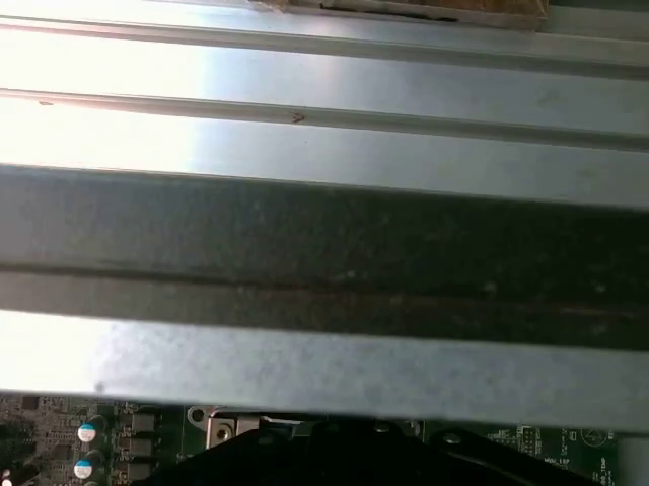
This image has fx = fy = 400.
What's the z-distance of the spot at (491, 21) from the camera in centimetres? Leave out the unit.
21.4
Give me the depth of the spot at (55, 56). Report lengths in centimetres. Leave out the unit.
21.2
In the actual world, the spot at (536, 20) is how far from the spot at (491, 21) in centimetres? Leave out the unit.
2.4
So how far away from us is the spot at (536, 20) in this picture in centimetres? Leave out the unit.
21.1
